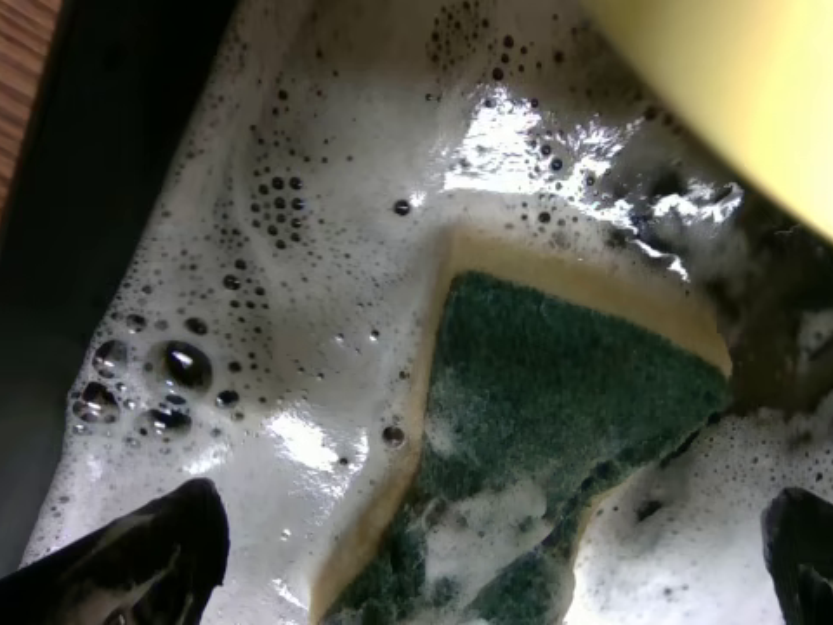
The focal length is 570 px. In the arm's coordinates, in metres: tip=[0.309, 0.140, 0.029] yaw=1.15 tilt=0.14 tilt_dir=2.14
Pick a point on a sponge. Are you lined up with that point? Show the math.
Sponge: at (561, 396)
Spot straight below the gripper: (488, 488)
Error right in the image ≈ 0.012 m
Error up in the image ≈ 0.018 m
Image right, in the arm's axes = (cos(yaw), sin(yaw)) = (cos(1.15), sin(1.15)) = (0.408, 0.913)
Image up, in the arm's axes = (-sin(yaw), cos(yaw)) = (-0.913, 0.408)
Move = error right × image right + error up × image up = 0.012 × (0.408, 0.913) + 0.018 × (-0.913, 0.408) = (-0.012, 0.018) m
Target = tip + move = (0.309, 0.140) + (-0.012, 0.018) = (0.297, 0.158) m
Length of the move = √((-0.012)² + 0.018²) = 0.022 m
Lined up (within 0.02 m)? 0.022 ≥ 0.02, so no
